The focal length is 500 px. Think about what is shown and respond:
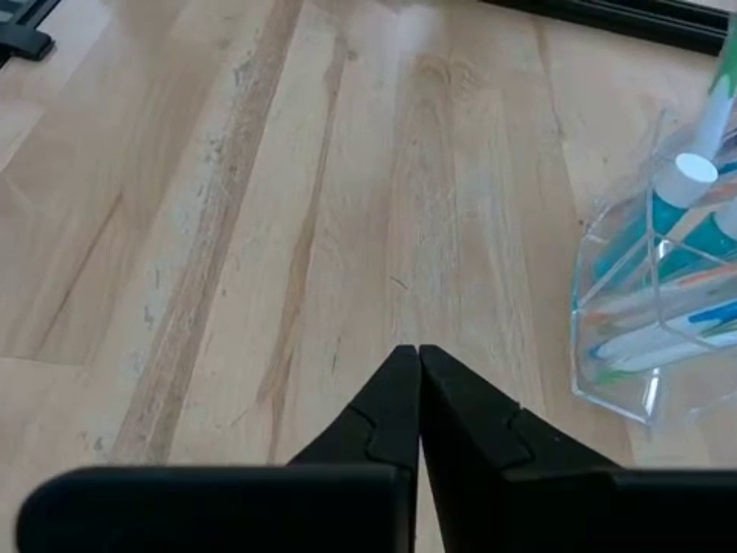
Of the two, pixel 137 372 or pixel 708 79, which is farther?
pixel 708 79

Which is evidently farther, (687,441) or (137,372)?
(687,441)

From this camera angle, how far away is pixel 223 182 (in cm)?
31.7

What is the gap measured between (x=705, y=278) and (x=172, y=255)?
0.915ft

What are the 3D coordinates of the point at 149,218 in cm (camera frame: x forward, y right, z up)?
(29.0, -12.8, 3.4)

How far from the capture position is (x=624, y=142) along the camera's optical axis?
429mm

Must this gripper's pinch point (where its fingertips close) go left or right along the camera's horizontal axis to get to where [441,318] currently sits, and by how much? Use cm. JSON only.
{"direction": "right", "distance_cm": 3.2}

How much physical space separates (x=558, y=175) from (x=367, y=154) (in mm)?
150

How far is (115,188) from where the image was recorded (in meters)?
0.298

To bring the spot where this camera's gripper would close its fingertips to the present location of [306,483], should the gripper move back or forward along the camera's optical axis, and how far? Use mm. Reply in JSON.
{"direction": "back", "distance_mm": 75}

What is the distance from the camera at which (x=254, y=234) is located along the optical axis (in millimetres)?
298

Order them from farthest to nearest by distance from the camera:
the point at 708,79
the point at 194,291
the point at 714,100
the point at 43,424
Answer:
the point at 708,79 → the point at 714,100 → the point at 194,291 → the point at 43,424

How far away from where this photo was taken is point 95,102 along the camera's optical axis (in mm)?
334

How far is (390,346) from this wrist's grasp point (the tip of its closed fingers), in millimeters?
166

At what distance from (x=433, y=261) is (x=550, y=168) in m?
0.147

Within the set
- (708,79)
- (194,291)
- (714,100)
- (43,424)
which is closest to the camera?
(43,424)

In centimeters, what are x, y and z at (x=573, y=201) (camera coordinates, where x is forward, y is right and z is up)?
(37.1, 15.3, 5.6)

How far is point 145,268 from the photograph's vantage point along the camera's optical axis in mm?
271

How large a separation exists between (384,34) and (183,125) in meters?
0.214

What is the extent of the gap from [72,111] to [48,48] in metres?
0.070

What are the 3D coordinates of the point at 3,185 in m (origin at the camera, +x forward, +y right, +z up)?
(0.284, -0.210, 0.053)

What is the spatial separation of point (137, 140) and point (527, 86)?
330 millimetres

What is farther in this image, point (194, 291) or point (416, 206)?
point (416, 206)

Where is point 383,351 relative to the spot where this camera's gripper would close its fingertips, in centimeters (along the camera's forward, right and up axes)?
(16.2, -0.3, -2.1)

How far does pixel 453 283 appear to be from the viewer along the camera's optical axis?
0.306 meters

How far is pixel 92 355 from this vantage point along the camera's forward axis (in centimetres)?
23.9

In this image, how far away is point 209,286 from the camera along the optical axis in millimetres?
272
